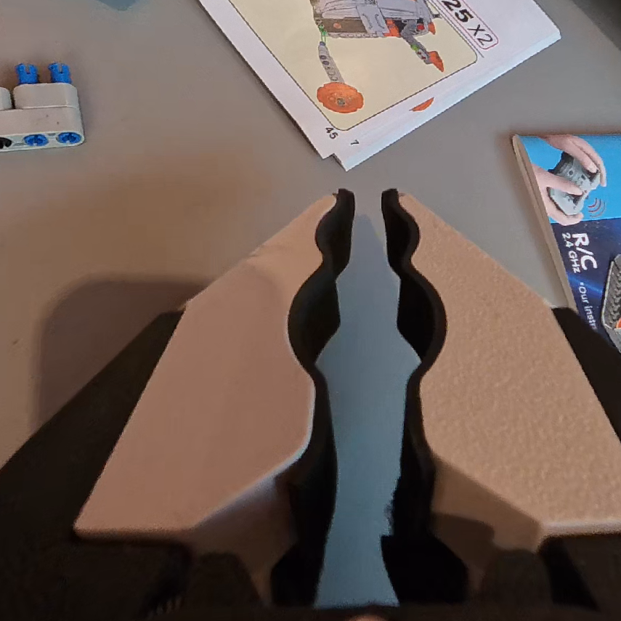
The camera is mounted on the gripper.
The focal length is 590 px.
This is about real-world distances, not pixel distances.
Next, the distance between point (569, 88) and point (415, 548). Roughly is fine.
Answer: 18 centimeters
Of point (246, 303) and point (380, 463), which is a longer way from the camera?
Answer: point (380, 463)
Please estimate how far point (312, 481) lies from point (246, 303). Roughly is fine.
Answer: 3 centimeters
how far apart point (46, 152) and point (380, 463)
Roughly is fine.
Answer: 12 centimeters
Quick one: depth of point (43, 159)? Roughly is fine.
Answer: 16 centimeters
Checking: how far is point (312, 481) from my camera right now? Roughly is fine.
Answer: 8 centimeters
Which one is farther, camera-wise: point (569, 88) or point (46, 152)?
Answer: point (569, 88)
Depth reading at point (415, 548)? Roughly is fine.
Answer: 15 centimeters
